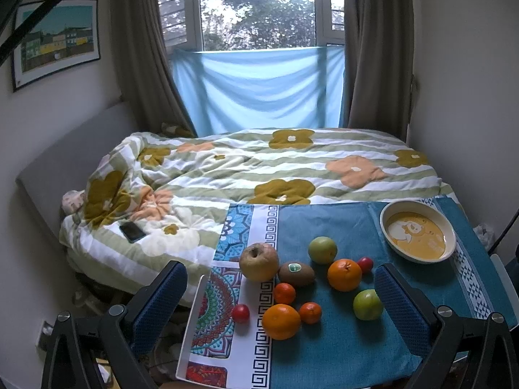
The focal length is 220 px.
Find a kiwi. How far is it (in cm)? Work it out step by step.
Pixel: (296, 273)
Edge pixels: (280, 267), (314, 280)
Size in pixels = sqrt((314 - 280)^2 + (280 - 267)^2) = 36 px
Physical size ≈ 6.4 cm
Distance = focal length * physical size / size in pixels = 220 * 6.4 / 36 = 39.1 cm
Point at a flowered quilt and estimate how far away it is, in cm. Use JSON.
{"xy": [177, 186], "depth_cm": 100.4}
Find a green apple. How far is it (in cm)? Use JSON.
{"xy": [368, 307], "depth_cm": 29.5}
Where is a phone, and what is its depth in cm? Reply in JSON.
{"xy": [130, 229], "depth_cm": 76.3}
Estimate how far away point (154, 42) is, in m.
1.073
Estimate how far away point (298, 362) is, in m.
0.267
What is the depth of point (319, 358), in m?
0.271
